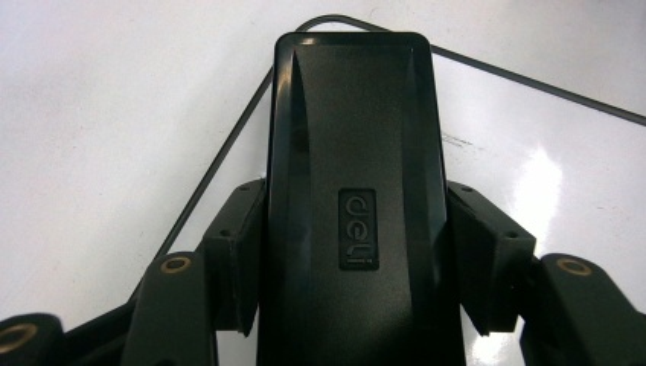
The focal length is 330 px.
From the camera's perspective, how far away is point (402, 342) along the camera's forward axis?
0.231 ft

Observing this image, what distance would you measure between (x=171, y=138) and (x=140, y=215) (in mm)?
35

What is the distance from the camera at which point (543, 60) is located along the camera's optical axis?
5.24 inches

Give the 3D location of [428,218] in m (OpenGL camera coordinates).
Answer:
(0.026, -0.009, -0.079)

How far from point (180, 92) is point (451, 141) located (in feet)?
0.384

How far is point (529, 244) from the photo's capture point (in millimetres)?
62

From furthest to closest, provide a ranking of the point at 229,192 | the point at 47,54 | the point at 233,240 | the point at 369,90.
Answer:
the point at 47,54
the point at 229,192
the point at 369,90
the point at 233,240

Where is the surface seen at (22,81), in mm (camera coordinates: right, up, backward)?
(-145, 49, -159)

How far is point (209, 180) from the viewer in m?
0.131

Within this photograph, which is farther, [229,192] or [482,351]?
[229,192]

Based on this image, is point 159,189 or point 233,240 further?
point 159,189

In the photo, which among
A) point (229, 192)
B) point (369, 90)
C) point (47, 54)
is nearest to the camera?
point (369, 90)

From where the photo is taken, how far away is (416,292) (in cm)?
7.4

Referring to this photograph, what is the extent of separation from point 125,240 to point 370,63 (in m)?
0.113

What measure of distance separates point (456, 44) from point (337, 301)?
12.0cm

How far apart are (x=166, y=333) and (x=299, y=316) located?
31mm

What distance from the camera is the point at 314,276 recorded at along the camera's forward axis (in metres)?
0.075

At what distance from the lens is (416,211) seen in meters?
0.080

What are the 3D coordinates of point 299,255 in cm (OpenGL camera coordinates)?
(-0.5, -1.7, -7.6)

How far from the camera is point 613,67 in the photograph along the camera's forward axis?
5.09 inches

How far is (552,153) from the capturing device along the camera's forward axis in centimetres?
11.8

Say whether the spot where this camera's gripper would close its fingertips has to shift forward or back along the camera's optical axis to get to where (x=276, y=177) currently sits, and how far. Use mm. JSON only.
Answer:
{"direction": "back", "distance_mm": 30}

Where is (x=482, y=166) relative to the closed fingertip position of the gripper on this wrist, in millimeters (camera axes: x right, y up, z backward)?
(48, 12, -7)

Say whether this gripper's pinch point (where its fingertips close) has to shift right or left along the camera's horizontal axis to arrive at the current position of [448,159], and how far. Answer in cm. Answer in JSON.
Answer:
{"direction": "right", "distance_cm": 3.6}

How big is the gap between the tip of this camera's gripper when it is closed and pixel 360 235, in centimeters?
3.5

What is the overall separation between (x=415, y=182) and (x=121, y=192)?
0.119m

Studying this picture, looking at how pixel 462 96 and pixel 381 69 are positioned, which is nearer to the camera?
pixel 381 69
